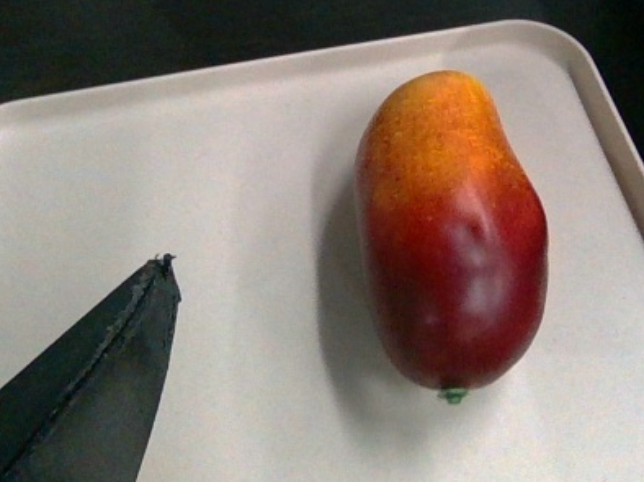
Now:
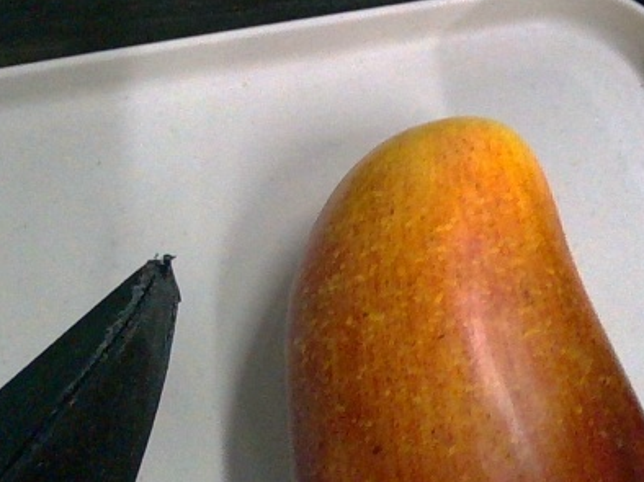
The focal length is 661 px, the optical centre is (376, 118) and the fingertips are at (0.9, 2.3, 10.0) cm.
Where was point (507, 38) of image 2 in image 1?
[484, 54]
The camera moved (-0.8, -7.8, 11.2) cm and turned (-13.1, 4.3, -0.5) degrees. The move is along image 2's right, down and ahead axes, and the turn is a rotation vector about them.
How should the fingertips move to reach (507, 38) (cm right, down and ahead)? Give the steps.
Match in image 1: (484, 54)
Lens distortion: small
Without the rotation = (484, 54) rotated by (13.1, -4.3, 0.5) degrees = (439, -103)
Shift in y = -103 - 38 = -141 px
Pixels from centre = -103 - 118 = -221 px
Depth = (focal length × move down - pixels from centre × move ahead) / shift = (661 × (-7.8) - (-221) × 11.2) / (-141) = (-5155.8 - (-2475.2)) / (-141) = -2680.6 / (-141) = 19.0 cm
Right of the camera = (x - centre x) × depth / focal length = (507 - 376) × 19.0 / 661 = 3.8 cm
Down from the camera = (y - centre y) × depth / focal length = (38 - 118) × 19.0 / 661 = -2.3 cm
From the fingertips = (right, down, depth) - fingertips = (3.8, -2.3, 19.0) - (0.9, 2.3, 10.0) = (2.9, -4.6, 9.0) cm
Would the fingertips close on that exact spot? no
